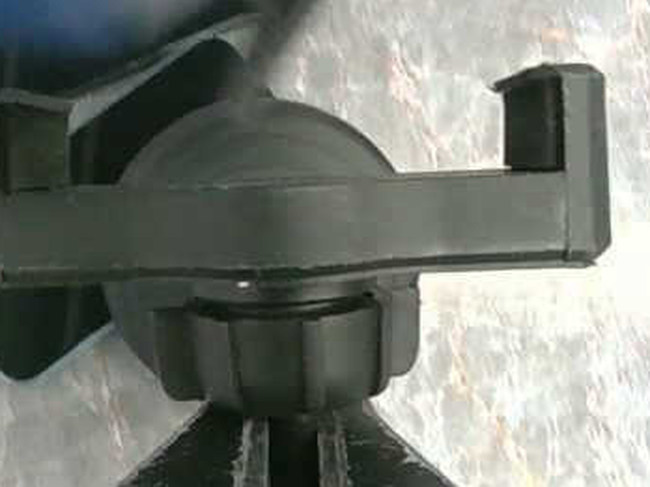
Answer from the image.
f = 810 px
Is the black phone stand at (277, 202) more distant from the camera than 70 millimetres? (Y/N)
Y
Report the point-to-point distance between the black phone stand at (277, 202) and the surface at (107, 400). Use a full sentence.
In the real scene, the black phone stand at (277, 202) and the surface at (107, 400) are separated by 222 millimetres, point to point.
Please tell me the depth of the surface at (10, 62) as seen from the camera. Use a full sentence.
The photo places the surface at (10, 62) at a depth of 318 millimetres.
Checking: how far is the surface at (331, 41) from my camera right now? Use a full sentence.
The scene depth at the surface at (331, 41) is 333 millimetres.
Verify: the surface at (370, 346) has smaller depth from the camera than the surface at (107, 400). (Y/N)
Y
